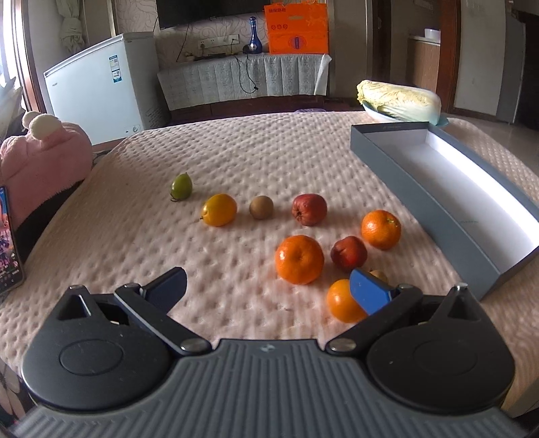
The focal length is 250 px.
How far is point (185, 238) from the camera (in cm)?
25.5
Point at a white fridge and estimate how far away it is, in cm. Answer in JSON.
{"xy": [105, 89], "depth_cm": 132.4}
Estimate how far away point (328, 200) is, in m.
0.29
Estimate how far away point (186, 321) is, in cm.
18.0
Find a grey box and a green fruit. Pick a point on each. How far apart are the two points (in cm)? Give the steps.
Grey box: at (481, 221), depth ≈ 22.9 cm
Green fruit: at (182, 186), depth ≈ 30.1 cm
Difference in the image plane ≈ 37.6 cm
Depth difference = 30.1 - 22.9 = 7.2 cm
Total distance = √(difference in the image plane² + depth difference²) = √(37.6² + 7.2²) = 38.3 cm
